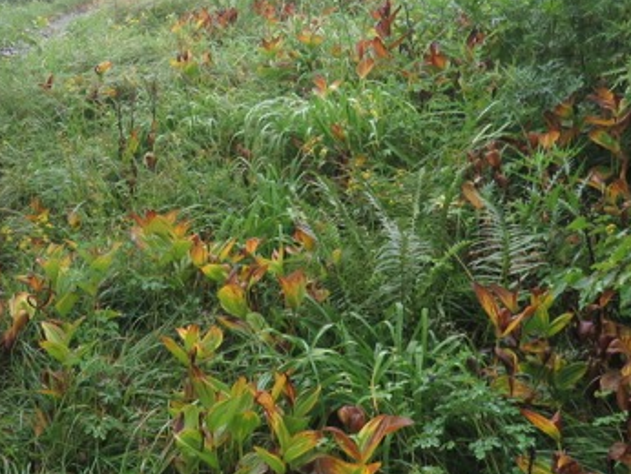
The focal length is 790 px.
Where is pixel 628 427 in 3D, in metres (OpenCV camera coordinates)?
(0.91, 0.57, 2.61)

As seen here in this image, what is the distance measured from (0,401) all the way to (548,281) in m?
2.36

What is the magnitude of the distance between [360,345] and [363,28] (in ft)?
11.2

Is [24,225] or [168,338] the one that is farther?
[24,225]

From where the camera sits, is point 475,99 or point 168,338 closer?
point 168,338

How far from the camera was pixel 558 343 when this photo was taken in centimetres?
311

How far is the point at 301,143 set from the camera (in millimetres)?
4632

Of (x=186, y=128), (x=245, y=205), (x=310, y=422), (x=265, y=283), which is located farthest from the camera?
(x=186, y=128)

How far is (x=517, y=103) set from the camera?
4.22m

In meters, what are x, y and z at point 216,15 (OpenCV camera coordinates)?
(-0.95, -2.11, 7.37)

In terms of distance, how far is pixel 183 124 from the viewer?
5185 mm

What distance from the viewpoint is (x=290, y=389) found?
282 cm

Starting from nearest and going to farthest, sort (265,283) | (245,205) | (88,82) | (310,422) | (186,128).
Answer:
(310,422)
(265,283)
(245,205)
(186,128)
(88,82)

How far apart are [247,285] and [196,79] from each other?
9.80 feet

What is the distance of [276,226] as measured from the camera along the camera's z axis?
13.1 ft

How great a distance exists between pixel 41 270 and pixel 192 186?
1008 millimetres

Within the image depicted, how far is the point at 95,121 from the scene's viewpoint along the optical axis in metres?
5.93

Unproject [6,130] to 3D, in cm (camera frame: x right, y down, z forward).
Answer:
(-260, -90, 629)

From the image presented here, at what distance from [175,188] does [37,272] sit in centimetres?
95

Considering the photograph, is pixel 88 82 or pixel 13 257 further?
pixel 88 82

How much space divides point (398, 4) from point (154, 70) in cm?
205

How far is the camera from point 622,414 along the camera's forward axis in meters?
2.71

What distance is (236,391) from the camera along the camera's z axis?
9.00ft
